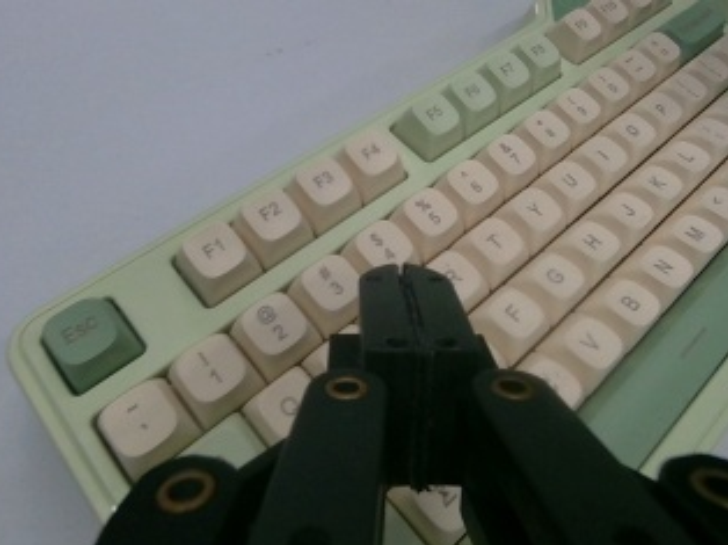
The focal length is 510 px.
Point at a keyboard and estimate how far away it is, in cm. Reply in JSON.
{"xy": [601, 175], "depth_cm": 16.7}
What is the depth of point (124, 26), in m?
0.25
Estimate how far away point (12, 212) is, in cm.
18.8
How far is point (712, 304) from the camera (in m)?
0.14
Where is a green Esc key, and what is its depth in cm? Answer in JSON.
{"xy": [89, 339], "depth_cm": 12.1}
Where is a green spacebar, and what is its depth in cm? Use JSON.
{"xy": [643, 397], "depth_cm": 12.8}
